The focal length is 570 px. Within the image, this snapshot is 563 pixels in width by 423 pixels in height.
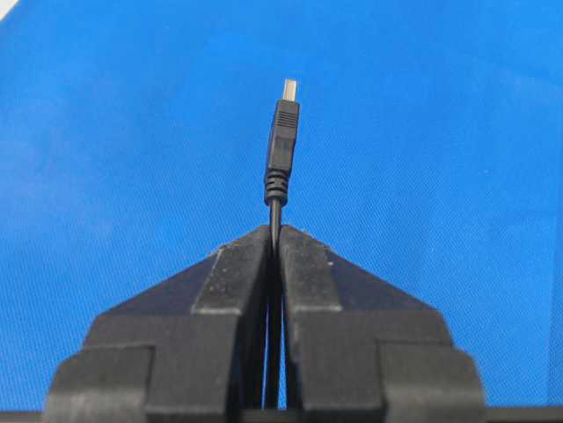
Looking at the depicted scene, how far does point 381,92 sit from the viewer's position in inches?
12.07

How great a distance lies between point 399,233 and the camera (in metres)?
0.264

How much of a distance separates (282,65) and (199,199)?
9.6 cm

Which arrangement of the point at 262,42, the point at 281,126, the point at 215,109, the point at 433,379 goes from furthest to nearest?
the point at 262,42 > the point at 215,109 > the point at 281,126 > the point at 433,379

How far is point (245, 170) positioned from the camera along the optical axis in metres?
0.272

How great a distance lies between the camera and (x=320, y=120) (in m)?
0.293

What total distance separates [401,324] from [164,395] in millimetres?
36

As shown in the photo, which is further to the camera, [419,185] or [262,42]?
[262,42]

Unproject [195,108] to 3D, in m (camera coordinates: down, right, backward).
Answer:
(-0.056, -0.041, -0.288)

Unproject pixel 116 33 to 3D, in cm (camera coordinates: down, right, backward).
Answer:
(-10.0, -8.7, -30.8)

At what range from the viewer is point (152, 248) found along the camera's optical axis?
0.247 meters

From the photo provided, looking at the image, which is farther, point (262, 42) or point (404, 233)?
point (262, 42)

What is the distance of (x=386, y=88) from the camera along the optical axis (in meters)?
0.308

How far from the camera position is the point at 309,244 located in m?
0.127

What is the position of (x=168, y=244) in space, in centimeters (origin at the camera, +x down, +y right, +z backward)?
(1.1, -4.8, -24.9)

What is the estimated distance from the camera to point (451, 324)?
0.798 feet

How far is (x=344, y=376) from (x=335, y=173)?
205 millimetres

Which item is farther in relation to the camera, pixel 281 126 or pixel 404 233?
pixel 404 233

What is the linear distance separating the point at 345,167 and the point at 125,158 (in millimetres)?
105

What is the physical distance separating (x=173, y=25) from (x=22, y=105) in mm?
92

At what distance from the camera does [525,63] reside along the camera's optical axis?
0.329 metres

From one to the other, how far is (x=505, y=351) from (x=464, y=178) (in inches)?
3.44

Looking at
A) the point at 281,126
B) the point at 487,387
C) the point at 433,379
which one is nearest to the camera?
the point at 433,379
